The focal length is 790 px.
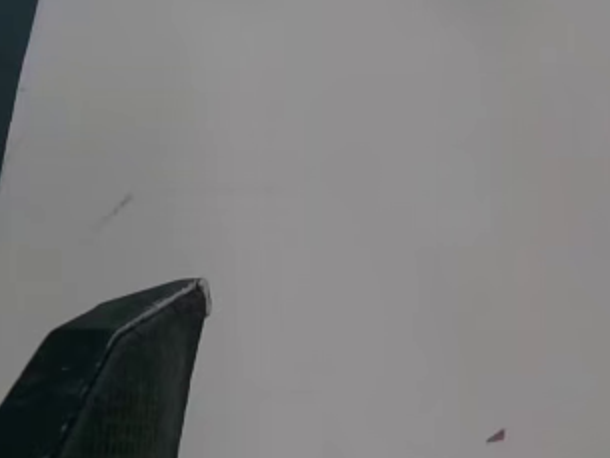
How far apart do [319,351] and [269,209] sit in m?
0.062

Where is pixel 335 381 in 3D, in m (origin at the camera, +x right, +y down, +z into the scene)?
(0.010, 0.050, 0.257)

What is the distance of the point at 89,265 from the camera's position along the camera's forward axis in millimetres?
294

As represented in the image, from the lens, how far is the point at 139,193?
1.015 ft

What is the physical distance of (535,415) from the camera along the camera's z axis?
24.4 centimetres

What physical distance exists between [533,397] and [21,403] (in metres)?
0.205

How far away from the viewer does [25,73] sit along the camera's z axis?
353 millimetres

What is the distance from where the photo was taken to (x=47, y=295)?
0.951 ft

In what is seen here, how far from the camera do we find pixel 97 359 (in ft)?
0.248

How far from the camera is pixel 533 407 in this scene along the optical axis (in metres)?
0.245

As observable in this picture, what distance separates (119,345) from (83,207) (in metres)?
0.241

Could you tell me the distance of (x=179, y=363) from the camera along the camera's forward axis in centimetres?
9.4

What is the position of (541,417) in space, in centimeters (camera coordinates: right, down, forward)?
(7.6, 6.0, 24.3)

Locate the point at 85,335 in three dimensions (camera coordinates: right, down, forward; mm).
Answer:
(-21, 10, 80)

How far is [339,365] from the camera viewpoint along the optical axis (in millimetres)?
260
